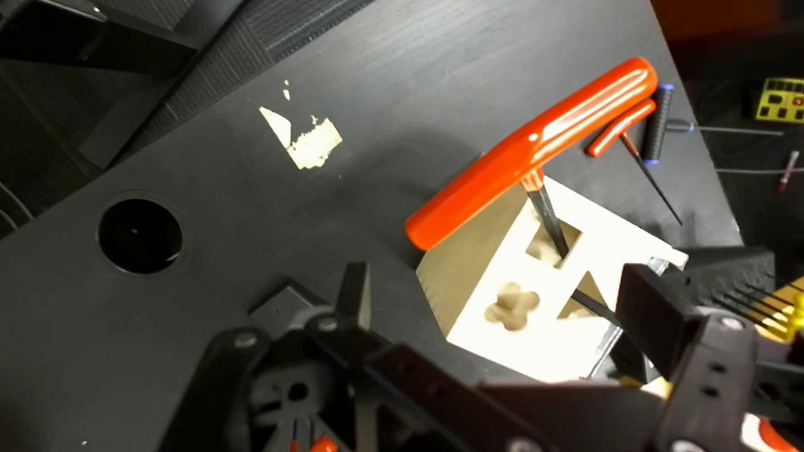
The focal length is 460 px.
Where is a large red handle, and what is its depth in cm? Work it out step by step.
Pixel: (534, 154)
Endpoints: (408, 235), (650, 65)
Size in the image = √((650 - 408)² + (235 - 65)²) = 296 px
Actual size ≈ 12.9 cm
Distance = focal length · actual size / size in the image = 460 · 12.9 / 296 = 20.0 cm
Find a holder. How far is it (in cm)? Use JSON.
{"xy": [534, 357], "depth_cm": 36.4}
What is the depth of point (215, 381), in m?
0.093
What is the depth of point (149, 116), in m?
1.034
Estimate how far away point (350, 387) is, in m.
0.098
